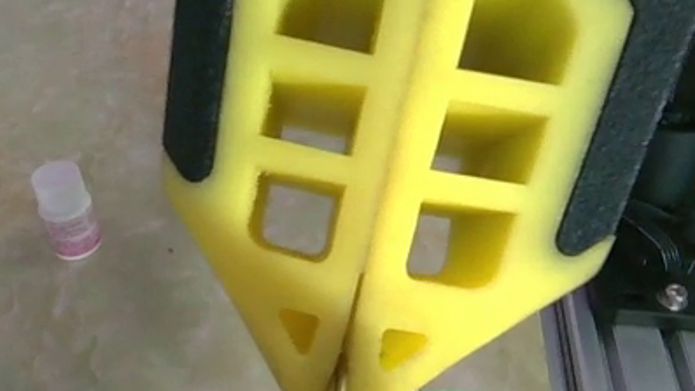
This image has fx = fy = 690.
Prompt: The small white vial located at (x=65, y=207) — how long is it (m)? Reply in plain English.
Response: Around 0.055 m, longest side.

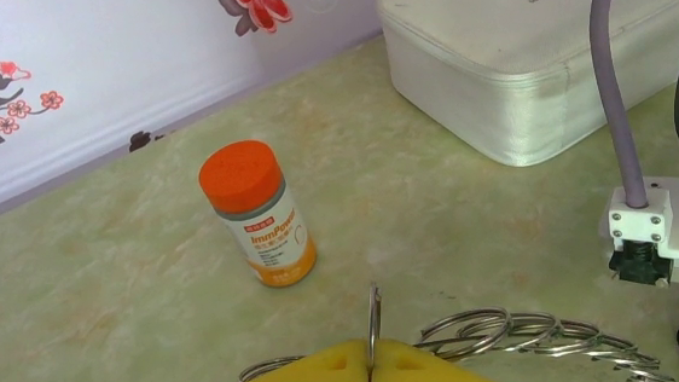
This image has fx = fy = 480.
Prompt: The bottle located at (x=245, y=187) — how long is it (m)? Reply in plain English.
Response: Around 0.116 m, longest side.

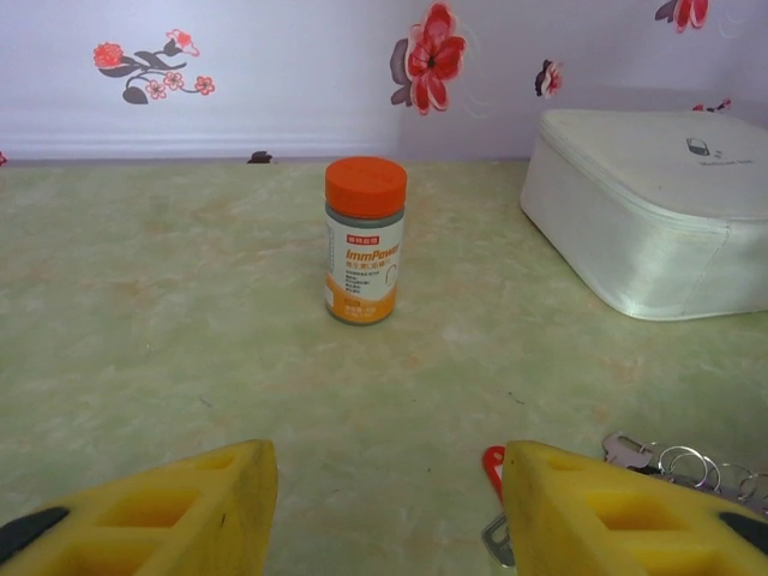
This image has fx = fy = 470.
Prompt: The orange-capped bottle located at (x=366, y=186) — how long is it (m)? Reply in plain English.
Response: Around 0.115 m, longest side.

